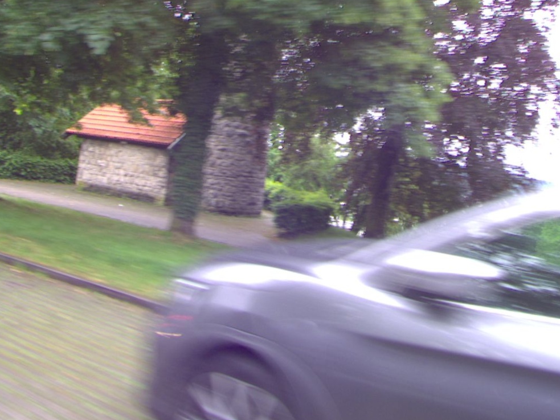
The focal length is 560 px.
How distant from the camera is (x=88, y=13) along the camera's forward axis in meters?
7.62

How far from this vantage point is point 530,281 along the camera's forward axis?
3233mm

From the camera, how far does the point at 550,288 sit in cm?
310

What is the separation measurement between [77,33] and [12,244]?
2.81m

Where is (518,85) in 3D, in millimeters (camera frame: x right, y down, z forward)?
(7408, -3738, 16870)

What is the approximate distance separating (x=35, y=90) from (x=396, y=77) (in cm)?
1285

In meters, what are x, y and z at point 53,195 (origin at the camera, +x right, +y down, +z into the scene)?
(-8.87, -0.59, 22.75)

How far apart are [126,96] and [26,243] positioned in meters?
8.71

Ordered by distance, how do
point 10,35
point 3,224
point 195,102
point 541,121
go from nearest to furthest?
point 10,35
point 3,224
point 195,102
point 541,121

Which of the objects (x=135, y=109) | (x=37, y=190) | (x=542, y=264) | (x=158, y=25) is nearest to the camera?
(x=542, y=264)

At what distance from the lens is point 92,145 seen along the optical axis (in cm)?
2604

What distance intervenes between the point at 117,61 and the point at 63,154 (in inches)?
666

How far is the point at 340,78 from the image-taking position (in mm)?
9000

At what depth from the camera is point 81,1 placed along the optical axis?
7.68 meters

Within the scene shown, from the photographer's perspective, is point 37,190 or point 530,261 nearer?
point 530,261

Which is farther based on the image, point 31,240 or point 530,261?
point 31,240

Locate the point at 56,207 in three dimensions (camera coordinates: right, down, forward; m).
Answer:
(-7.01, -0.09, 18.20)

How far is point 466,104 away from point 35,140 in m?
23.1

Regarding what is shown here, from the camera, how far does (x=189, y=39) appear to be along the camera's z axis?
14.0 meters

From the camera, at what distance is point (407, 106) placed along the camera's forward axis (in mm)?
9386

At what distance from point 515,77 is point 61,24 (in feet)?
42.8

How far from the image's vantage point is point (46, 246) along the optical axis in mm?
7499
